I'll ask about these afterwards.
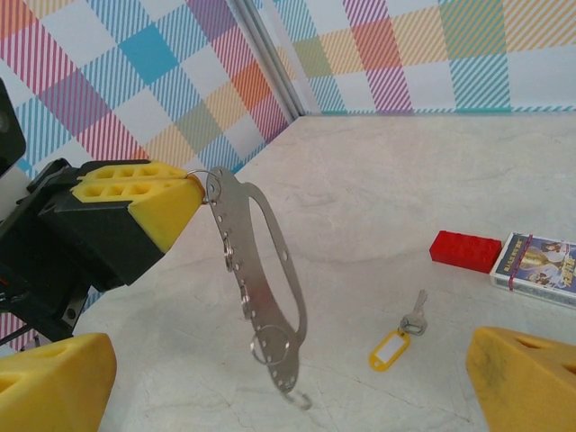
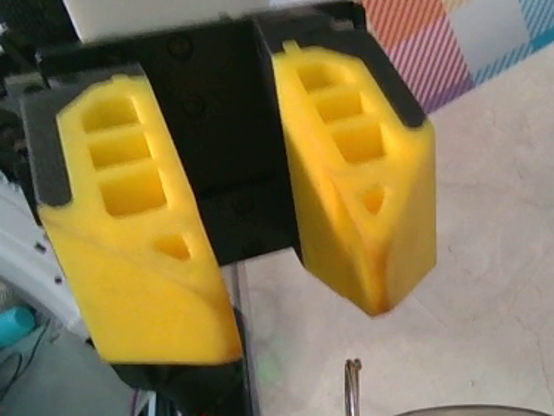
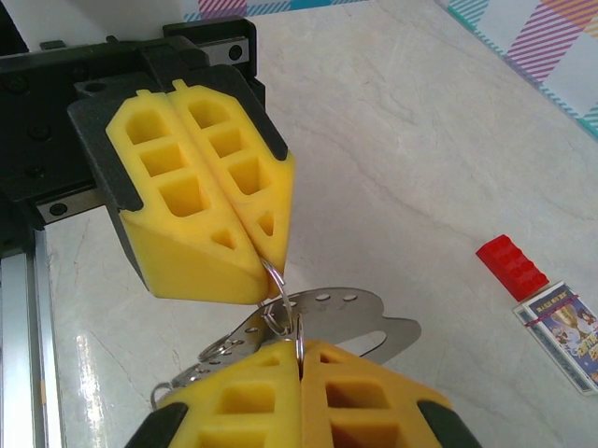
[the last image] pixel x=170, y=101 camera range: 0.104 m
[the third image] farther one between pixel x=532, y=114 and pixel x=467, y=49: pixel x=467, y=49
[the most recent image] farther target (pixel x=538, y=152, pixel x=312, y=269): pixel x=538, y=152
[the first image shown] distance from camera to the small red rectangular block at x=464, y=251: 0.370 m
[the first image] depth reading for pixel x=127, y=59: 0.681 m
